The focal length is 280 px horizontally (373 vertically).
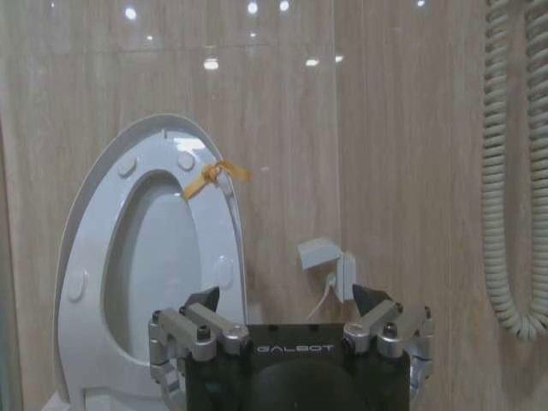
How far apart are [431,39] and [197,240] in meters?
0.523

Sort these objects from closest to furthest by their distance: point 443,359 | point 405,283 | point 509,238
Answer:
point 509,238 < point 443,359 < point 405,283

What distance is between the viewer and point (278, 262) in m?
0.921

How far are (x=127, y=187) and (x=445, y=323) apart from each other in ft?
2.078

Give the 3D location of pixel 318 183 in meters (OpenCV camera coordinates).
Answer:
(0.140, -0.064, 0.927)

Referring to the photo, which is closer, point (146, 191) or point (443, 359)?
point (443, 359)

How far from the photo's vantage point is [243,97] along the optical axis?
90.6cm

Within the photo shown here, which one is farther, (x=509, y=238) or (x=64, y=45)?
(x=64, y=45)

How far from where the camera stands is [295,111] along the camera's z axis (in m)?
0.916

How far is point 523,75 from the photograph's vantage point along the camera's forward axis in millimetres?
268

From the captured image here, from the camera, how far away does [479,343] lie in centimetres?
33.4

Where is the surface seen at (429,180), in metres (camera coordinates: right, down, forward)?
(0.237, -0.034, 0.428)

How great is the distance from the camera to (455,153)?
0.369 metres

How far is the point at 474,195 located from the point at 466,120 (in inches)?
2.88

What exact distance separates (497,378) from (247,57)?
0.856m

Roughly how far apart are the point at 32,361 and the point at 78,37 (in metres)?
0.776

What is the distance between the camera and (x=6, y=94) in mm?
865

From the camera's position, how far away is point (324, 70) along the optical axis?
0.913 meters

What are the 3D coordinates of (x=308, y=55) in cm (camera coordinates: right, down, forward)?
(10.4, -38.0, 90.9)

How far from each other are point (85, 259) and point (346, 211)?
67.8cm

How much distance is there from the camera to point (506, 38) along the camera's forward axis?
288 mm

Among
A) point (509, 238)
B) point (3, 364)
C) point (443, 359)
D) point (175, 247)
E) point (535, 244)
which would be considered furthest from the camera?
point (3, 364)

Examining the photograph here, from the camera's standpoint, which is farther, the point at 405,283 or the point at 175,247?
the point at 175,247
